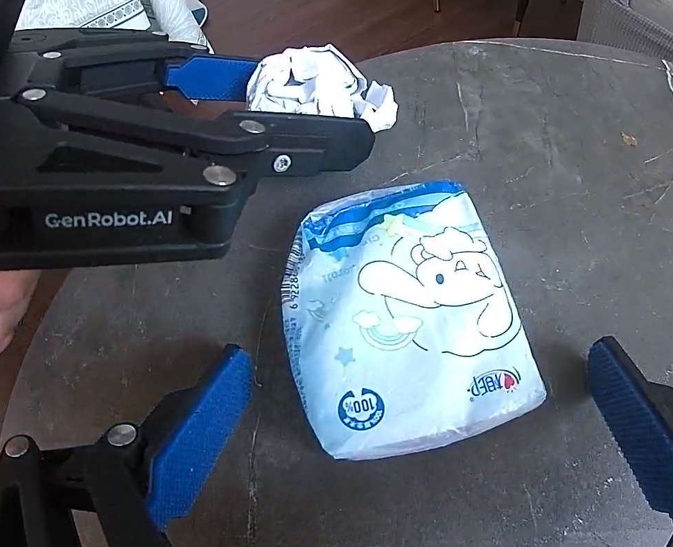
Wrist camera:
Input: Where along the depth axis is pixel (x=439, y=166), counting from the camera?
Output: Its depth is about 0.153 m.
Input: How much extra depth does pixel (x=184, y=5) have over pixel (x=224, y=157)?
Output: 0.383 m behind.
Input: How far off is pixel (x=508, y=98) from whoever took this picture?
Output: Roughly 0.165 m.
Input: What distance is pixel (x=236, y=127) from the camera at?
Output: The depth is 0.099 m.
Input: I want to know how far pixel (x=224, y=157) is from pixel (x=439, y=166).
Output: 0.087 m
